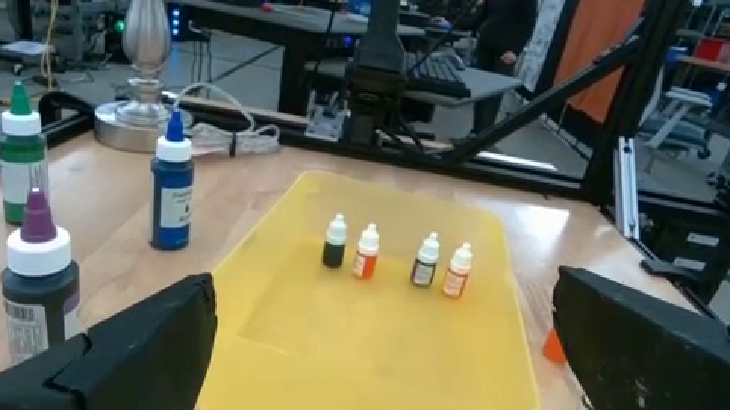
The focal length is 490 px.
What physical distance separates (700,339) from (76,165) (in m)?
0.59

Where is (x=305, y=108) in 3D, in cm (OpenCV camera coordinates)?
(-14.3, -22.9, 115.0)

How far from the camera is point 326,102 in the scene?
1.08 m

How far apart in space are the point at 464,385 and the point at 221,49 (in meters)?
4.36

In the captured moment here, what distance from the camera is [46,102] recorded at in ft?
2.07

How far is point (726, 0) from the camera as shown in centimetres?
382.4

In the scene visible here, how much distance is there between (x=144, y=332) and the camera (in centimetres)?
7.4

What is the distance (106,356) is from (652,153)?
4393 millimetres

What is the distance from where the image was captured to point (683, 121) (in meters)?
4.01

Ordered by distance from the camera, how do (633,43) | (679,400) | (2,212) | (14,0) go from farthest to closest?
(14,0) → (633,43) → (2,212) → (679,400)

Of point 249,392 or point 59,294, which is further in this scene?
point 249,392

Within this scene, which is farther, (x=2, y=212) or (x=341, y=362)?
(x=2, y=212)

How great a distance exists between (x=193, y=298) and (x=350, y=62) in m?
0.65

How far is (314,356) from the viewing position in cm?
33.5

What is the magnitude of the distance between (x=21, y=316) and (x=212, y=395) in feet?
0.34

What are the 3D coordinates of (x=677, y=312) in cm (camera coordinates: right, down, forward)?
(5.1, 1.8, 8.3)

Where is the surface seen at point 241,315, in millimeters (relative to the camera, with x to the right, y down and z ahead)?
(-89, 80, 350)

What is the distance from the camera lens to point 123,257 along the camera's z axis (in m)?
0.39

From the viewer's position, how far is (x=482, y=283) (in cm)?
45.1

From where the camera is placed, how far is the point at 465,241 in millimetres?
460

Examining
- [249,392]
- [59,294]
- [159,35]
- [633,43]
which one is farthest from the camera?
[633,43]

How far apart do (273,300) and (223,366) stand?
0.13 meters

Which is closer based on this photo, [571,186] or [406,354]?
[406,354]
